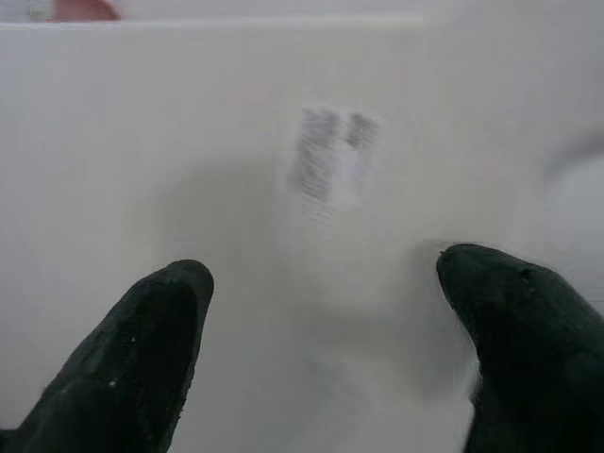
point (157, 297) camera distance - 76 millimeters
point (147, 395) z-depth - 65 millimeters
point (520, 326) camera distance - 69 millimeters
